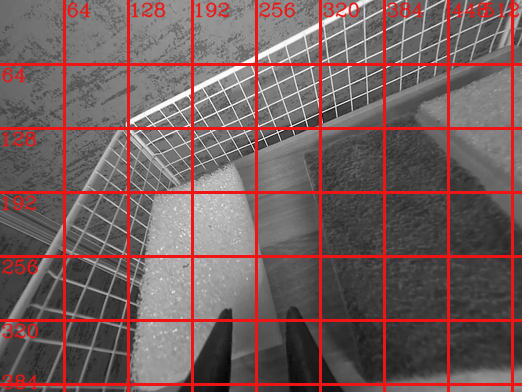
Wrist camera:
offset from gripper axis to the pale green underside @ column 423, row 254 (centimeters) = right by 6.6, up by 2.8
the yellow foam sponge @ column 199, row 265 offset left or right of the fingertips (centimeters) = left by 3.3
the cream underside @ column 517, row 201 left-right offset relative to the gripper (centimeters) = right by 11.0
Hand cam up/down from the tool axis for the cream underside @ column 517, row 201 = up
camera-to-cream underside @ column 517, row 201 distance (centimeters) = 9.3
